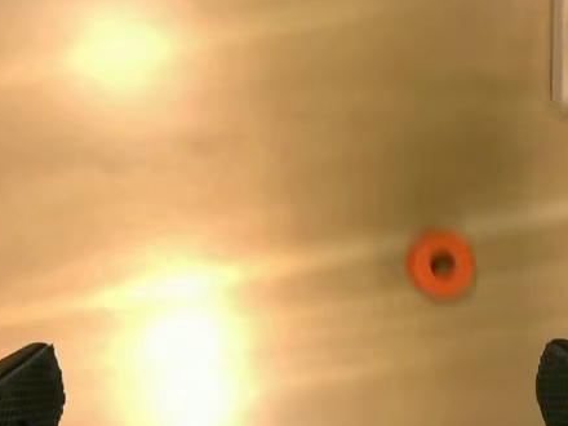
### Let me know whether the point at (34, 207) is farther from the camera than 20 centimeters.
yes

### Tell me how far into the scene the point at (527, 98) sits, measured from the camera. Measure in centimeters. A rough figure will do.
34

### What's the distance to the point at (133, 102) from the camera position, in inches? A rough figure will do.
13

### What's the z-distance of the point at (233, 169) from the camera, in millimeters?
341

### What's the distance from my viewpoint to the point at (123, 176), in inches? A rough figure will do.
13

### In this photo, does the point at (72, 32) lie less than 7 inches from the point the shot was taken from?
no

